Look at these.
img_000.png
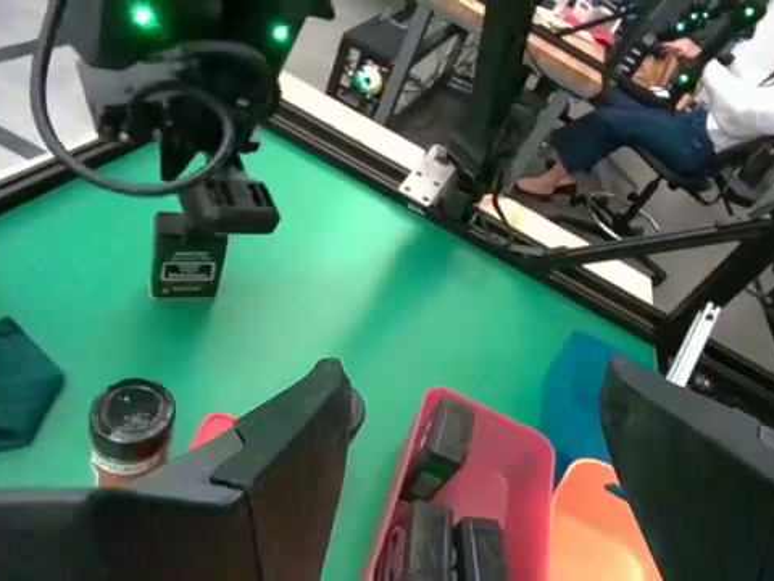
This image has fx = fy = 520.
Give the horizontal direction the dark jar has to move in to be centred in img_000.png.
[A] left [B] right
B
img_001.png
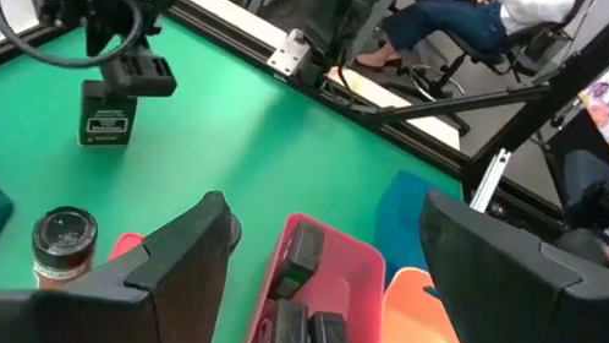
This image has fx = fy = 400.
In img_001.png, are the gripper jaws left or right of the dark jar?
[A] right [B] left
A
